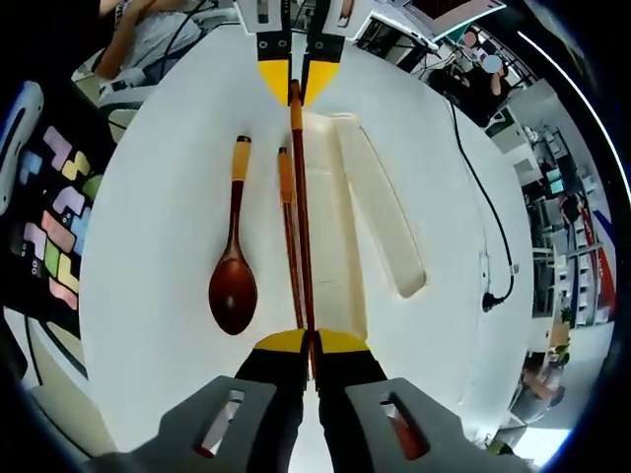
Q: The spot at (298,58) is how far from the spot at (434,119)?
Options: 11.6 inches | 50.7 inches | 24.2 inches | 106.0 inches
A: 11.6 inches
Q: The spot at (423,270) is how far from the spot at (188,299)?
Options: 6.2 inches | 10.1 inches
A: 10.1 inches
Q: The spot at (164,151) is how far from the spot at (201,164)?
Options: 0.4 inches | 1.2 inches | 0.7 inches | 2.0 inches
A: 2.0 inches
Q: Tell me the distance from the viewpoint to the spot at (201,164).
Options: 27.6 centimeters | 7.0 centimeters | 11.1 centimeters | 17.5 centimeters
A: 17.5 centimeters
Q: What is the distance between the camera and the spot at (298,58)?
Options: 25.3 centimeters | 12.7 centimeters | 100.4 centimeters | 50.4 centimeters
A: 25.3 centimeters
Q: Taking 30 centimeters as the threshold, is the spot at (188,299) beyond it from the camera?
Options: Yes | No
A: No
